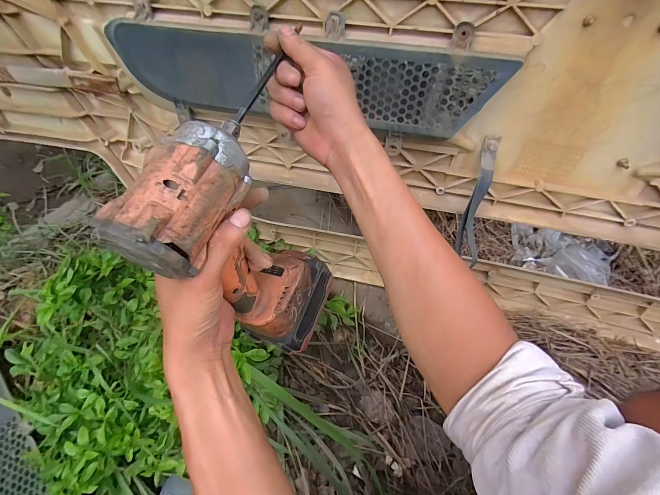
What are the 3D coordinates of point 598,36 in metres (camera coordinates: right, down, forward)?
(0.297, -0.233, 0.351)

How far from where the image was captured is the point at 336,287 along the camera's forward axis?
674mm

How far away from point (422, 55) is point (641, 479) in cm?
41.2

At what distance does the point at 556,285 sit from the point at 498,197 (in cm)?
22.5

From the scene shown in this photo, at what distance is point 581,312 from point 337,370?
0.477 m

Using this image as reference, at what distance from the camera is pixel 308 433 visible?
58.2cm

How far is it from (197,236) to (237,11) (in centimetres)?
37.6

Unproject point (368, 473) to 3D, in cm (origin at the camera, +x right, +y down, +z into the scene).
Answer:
(6.8, 39.6, 55.5)

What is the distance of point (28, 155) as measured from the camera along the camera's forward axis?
1.206m

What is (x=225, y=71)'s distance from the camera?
44.8 centimetres

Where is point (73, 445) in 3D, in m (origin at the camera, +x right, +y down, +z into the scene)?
(-0.358, 0.277, 0.442)

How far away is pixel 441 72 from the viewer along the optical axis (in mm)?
386

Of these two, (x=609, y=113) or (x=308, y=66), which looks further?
(x=609, y=113)

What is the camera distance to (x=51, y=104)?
55.1cm

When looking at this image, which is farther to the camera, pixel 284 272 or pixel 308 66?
pixel 284 272

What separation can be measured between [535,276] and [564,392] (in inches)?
16.58

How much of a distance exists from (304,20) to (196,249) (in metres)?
0.357

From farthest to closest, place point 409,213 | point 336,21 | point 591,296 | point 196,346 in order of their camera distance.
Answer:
point 591,296
point 336,21
point 409,213
point 196,346

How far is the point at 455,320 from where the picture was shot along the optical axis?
251 mm

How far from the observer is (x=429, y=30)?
0.385m

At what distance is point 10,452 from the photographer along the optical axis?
0.521 metres

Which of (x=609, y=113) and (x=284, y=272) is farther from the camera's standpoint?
(x=609, y=113)

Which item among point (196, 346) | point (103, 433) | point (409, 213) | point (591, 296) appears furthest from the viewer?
point (591, 296)
